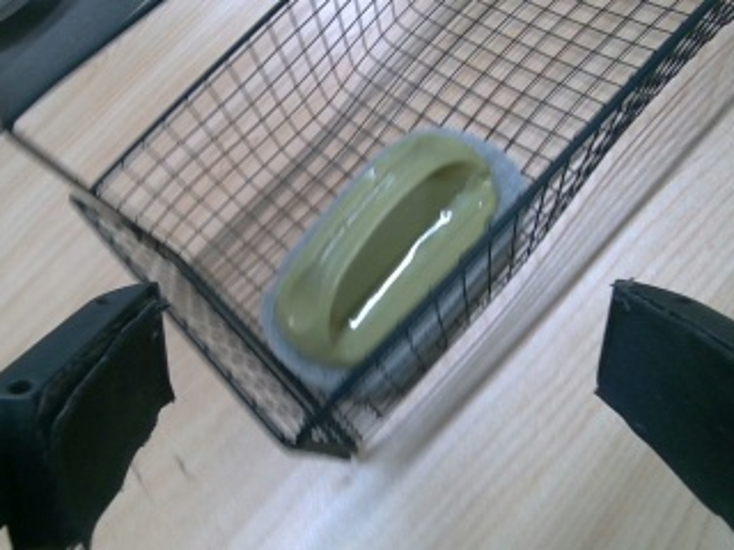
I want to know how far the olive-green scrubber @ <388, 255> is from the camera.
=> 20.2 cm
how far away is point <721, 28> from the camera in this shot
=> 25.4 cm
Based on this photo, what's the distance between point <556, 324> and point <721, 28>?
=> 17.1 cm
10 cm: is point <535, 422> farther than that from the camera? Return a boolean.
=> True
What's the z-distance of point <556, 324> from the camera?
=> 22.0 cm
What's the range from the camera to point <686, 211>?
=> 22.6 cm
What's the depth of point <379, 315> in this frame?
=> 20.1 cm
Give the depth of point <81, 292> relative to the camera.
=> 28.7 cm
